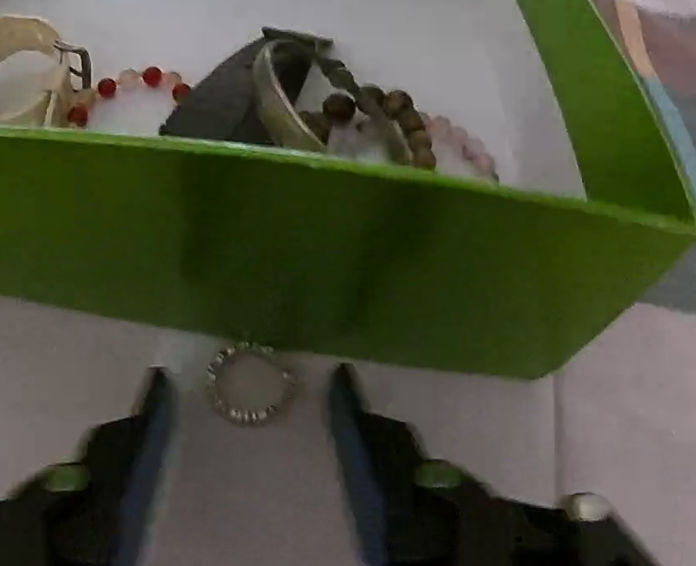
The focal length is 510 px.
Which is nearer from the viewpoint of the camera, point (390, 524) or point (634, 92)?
point (390, 524)

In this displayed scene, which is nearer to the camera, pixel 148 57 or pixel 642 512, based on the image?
pixel 642 512

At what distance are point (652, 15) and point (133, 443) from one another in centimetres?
40.7

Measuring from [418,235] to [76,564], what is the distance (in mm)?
75

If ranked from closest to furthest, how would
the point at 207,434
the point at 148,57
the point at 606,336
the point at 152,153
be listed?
the point at 152,153
the point at 207,434
the point at 606,336
the point at 148,57

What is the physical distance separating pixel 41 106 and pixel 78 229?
89 mm

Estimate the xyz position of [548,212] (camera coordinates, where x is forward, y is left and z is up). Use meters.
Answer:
(0.078, -0.033, 0.011)

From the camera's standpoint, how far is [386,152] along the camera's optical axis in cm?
16.9

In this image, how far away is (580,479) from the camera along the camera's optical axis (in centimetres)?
13.0

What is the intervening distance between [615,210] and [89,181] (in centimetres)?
9.0

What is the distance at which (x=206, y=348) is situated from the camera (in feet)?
0.438

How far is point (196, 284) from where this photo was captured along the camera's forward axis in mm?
108

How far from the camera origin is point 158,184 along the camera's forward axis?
7.8cm

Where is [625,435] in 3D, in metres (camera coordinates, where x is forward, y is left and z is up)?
(0.138, -0.089, -0.048)

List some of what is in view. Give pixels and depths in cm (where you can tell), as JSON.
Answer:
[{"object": "black strap", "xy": [235, 94], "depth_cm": 13.3}, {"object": "red bead bracelet", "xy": [134, 79]}, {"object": "sparkly silver ring", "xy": [251, 384]}, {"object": "green box", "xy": [226, 243], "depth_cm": 9.3}]

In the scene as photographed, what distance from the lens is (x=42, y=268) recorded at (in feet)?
0.360

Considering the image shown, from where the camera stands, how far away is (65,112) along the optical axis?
6.20 inches

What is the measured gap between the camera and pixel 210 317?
0.403 ft
